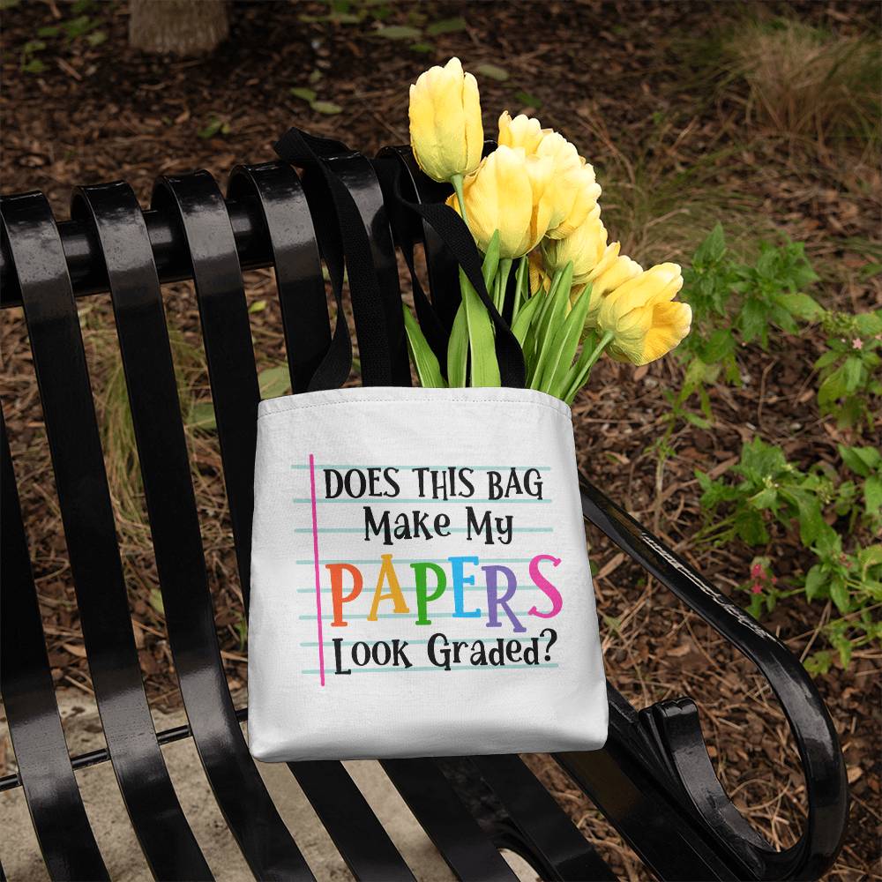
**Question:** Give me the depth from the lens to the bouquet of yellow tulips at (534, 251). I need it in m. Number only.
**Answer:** 1.85

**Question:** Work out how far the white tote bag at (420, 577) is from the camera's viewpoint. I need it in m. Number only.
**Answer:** 1.68

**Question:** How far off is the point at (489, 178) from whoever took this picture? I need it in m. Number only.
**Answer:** 1.71

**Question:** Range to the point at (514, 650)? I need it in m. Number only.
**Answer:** 1.69

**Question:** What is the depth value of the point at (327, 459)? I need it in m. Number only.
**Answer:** 1.67

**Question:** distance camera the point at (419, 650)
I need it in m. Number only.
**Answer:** 1.68

